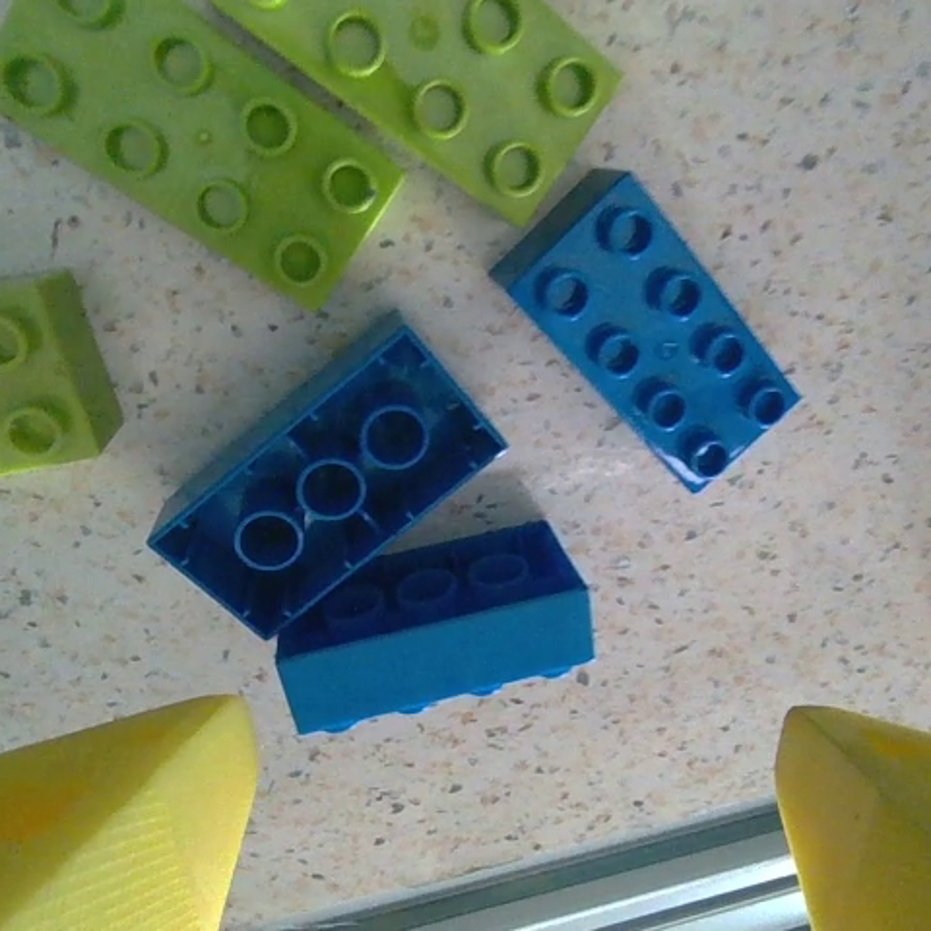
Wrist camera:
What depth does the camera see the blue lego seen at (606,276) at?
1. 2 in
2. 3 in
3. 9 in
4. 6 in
4
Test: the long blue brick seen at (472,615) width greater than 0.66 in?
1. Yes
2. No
1
